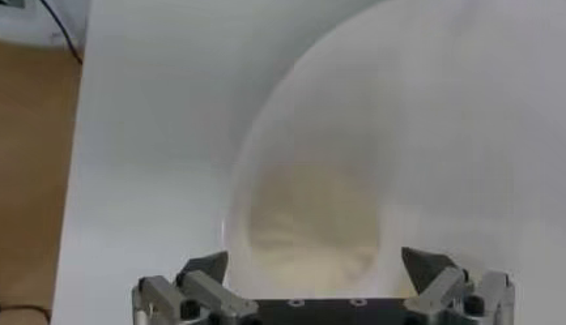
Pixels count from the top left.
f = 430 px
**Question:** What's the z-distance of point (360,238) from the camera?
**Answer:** That's 27.7 cm.

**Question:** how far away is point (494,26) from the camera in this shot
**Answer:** Roughly 25.2 cm from the viewpoint.

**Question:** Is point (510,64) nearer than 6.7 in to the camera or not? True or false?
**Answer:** False

